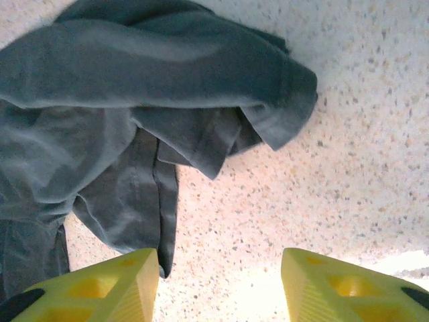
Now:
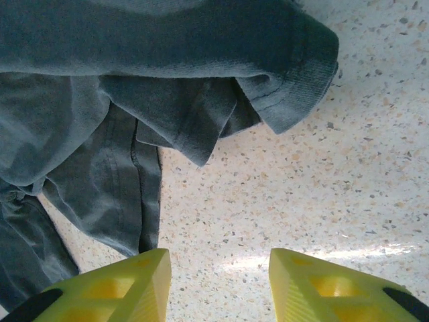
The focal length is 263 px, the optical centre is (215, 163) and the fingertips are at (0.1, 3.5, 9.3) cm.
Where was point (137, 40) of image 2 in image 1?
[162, 80]
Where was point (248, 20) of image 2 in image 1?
[247, 64]
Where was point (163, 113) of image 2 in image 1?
[182, 135]
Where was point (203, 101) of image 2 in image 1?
[214, 126]
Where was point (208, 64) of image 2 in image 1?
[218, 97]
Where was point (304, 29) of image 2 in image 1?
[289, 69]
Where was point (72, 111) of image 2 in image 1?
[104, 137]
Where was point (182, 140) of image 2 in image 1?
[198, 157]
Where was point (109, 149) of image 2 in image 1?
[134, 167]
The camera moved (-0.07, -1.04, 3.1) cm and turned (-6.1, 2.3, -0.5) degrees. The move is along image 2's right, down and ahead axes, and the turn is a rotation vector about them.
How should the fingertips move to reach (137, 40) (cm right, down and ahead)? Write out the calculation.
Match in image 1: (162, 80)
Lens distortion: small, but the parallax is too slight for a reliable depth
Depth: about 12.9 cm
Right of the camera = (x - centre x) * depth / focal length = (137 - 215) * 12.9 / 263 = -3.8 cm
Down from the camera = (y - centre y) * depth / focal length = (40 - 163) * 12.9 / 263 = -6.0 cm
From the fingertips = (right, down, depth) - fingertips = (-3.8, -6.0, 12.9) - (0.1, 3.5, 9.3) = (-3.9, -9.5, 3.6) cm
Between the fingers? no
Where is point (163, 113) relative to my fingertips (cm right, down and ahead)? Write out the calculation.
Match in image 1: (182, 135)
Lens distortion: small
Corrected for the turn = (182, 135) rotated by (6.1, -2.3, 0.5) degrees = (171, 106)
Shift in x = 171 - 163 = 8 px, too small to triangulate
Depth: about 14.2 cm
Right of the camera = (x - centre x) * depth / focal length = (163 - 215) * 14.2 / 263 = -2.8 cm
Down from the camera = (y - centre y) * depth / focal length = (113 - 163) * 14.2 / 263 = -2.7 cm
From the fingertips = (right, down, depth) - fingertips = (-2.8, -2.7, 14.2) - (0.1, 3.5, 9.3) = (-2.9, -6.2, 4.9) cm
Between the fingers? no
